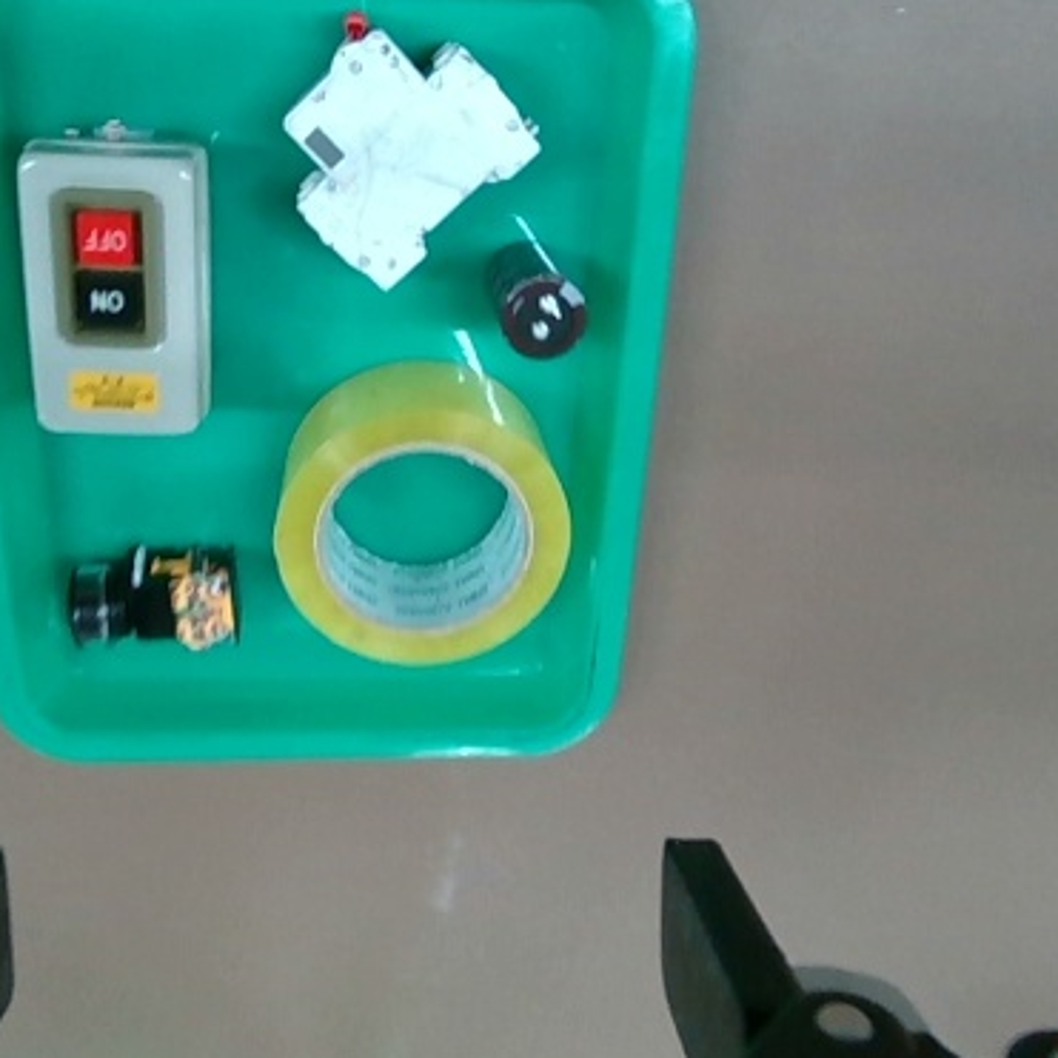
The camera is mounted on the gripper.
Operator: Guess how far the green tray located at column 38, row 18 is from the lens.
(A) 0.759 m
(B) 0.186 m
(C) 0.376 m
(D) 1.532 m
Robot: (C)
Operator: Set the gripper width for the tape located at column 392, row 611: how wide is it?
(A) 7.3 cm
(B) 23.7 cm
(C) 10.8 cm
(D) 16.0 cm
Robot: (C)
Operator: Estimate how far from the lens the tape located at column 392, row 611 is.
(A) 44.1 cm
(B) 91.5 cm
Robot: (A)
